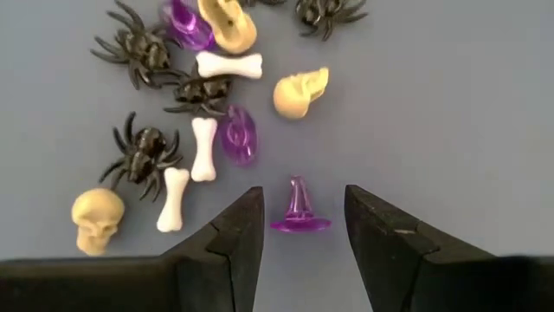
To find the thin dark trinket at (147, 159) in the image after spotting the tiny purple witch hat at (299, 222), should I look right or left?
(A) right
(B) left
(B)
If you traced a finger across the picture starting from its right side, would it hit the tiny purple witch hat at (299, 222) after the thin dark trinket at (147, 159)?
(A) no
(B) yes
(A)
